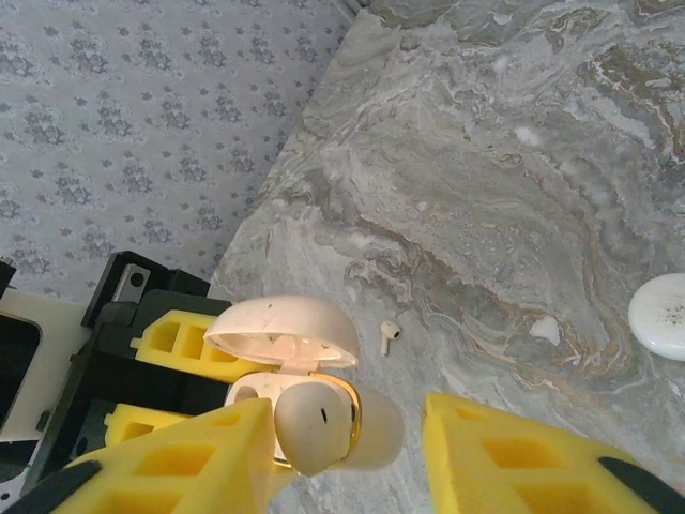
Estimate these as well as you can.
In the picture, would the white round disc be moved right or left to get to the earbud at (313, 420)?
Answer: left
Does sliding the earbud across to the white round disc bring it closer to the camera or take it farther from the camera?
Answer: farther
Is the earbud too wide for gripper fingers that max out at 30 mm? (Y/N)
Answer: N
